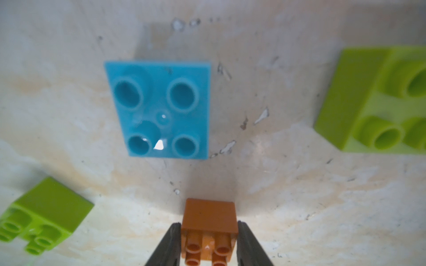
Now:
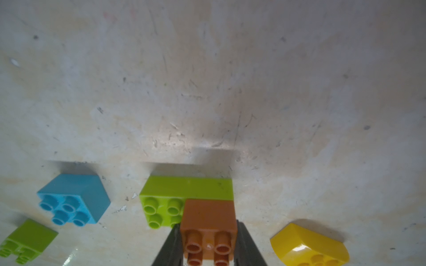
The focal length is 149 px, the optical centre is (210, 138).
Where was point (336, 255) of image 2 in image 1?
out of view
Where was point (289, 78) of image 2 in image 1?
out of view
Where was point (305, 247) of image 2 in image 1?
out of view
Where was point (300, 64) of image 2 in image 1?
out of view
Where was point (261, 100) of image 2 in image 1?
out of view
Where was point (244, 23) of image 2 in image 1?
out of view
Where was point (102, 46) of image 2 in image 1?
out of view
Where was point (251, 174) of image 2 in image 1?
out of view
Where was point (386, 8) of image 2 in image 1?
out of view
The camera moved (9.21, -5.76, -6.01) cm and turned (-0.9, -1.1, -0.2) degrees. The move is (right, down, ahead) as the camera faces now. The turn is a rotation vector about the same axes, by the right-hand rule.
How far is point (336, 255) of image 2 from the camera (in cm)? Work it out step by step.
Match in image 1: out of view, so can't triangulate
Depth ≈ 12.9 cm
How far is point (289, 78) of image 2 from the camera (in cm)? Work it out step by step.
Match in image 1: out of view, so can't triangulate
Depth ≈ 7.7 cm
